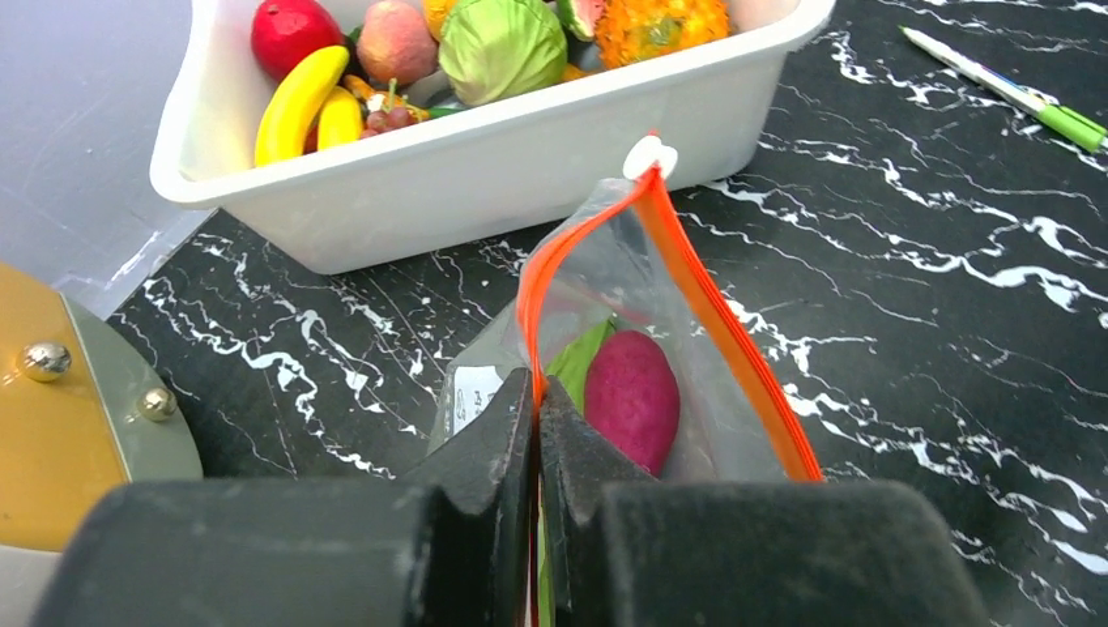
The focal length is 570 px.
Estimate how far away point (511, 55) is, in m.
0.424
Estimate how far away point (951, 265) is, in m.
0.371
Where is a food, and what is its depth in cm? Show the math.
Pixel: (502, 48)
Edges: (439, 52), (566, 52)
Apparent span = 566 − 439 = 127 px
Physical span ≈ 9.9 cm
Depth = focal length × physical span ÷ apparent span = 570 × 9.9 ÷ 127 = 44.4 cm
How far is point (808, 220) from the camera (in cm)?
40.7
